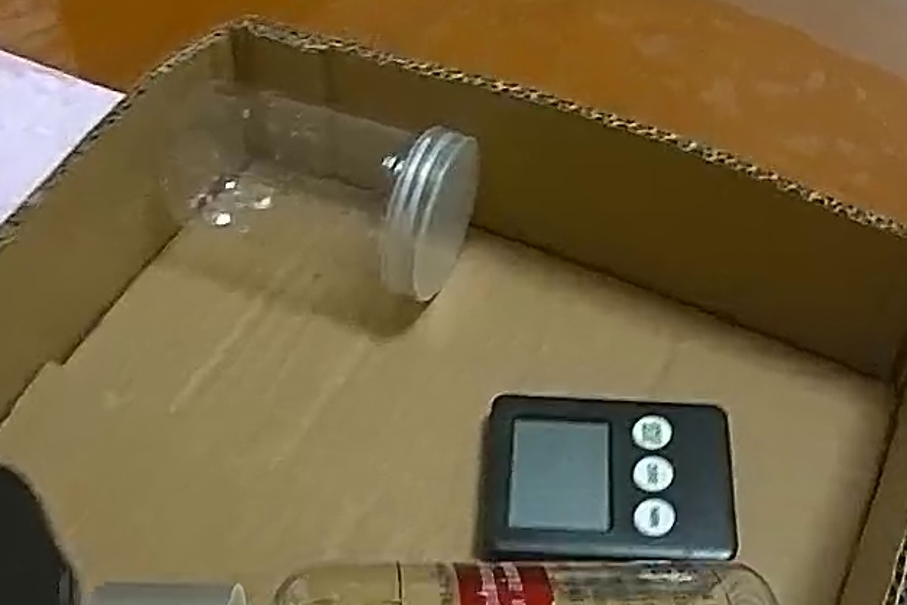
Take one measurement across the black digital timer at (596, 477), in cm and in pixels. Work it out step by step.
True size: about 6.9 cm
Endpoints: (482, 477), (731, 477)
Size in the image = 731 - 482 = 249 px
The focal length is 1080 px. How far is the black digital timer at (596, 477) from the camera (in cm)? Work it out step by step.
Distance = focal length * true size / size in the image = 1080 * 6.9 / 249 = 29.9 cm
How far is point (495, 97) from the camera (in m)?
0.316
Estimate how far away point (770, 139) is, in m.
0.409
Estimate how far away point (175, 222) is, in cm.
35.5
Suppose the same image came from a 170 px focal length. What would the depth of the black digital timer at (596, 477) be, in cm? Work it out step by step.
Distance = focal length * true size / size in the image = 170 * 6.9 / 249 = 4.7 cm
